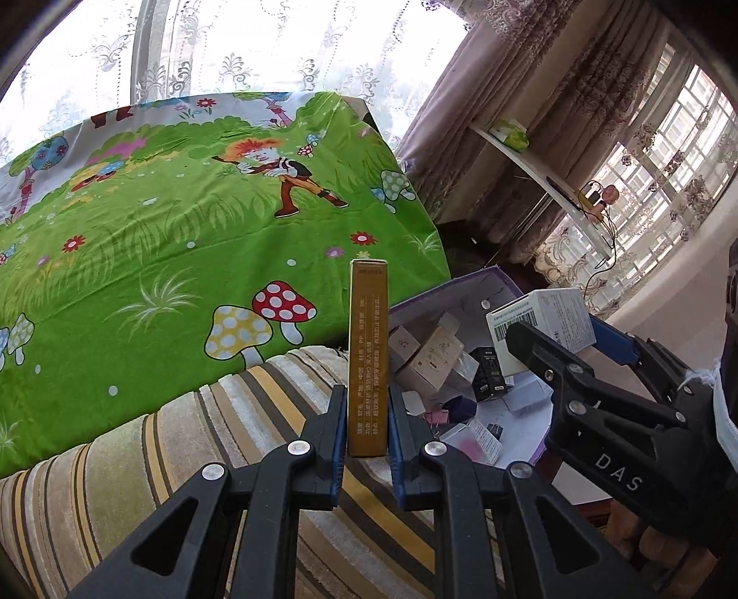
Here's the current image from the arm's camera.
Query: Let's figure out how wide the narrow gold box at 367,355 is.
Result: around 1.5cm
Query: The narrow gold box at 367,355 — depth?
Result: around 10.7cm
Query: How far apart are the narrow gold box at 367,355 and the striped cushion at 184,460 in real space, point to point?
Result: around 11.5cm
